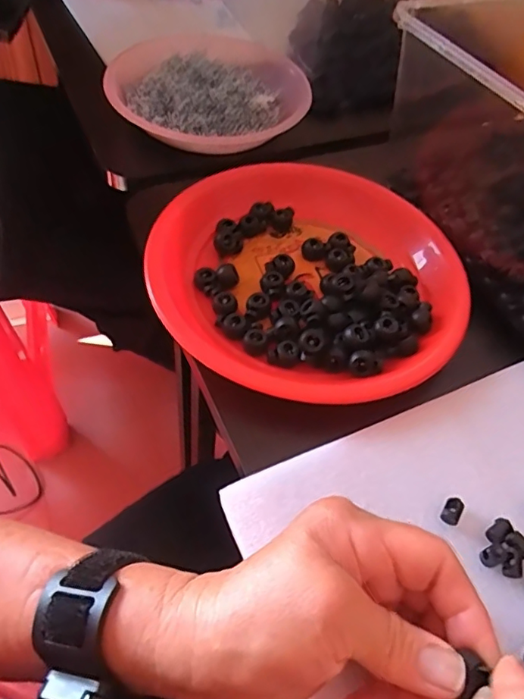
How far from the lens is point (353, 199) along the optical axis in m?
0.440

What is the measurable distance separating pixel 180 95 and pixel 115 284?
35.5 centimetres

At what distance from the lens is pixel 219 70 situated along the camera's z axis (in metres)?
0.546

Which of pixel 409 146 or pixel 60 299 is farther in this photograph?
pixel 60 299

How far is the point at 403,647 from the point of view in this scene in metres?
0.210

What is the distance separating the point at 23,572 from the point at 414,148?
1.511 ft

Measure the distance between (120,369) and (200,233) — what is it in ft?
2.842

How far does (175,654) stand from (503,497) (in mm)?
202

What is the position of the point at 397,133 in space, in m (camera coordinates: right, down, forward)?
(0.131, -0.210, 0.521)

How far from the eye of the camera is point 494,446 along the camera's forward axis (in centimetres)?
33.4

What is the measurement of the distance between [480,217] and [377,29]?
0.342m

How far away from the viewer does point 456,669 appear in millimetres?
203

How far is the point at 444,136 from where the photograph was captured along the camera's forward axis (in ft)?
1.686

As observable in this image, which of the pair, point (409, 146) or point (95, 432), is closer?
point (409, 146)

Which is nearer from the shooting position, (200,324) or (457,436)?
(457,436)

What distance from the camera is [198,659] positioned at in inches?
8.31

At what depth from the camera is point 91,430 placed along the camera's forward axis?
1.131 metres

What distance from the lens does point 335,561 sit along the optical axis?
0.702ft

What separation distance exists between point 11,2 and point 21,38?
27.83 inches

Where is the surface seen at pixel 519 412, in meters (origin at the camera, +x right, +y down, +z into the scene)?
(0.167, 0.041, 0.351)

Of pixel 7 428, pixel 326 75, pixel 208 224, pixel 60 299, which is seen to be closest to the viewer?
pixel 208 224

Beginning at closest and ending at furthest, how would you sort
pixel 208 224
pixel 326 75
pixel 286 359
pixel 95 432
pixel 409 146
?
pixel 286 359
pixel 208 224
pixel 409 146
pixel 326 75
pixel 95 432

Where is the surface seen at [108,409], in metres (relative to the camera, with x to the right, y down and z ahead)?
(-0.331, 0.128, 1.164)
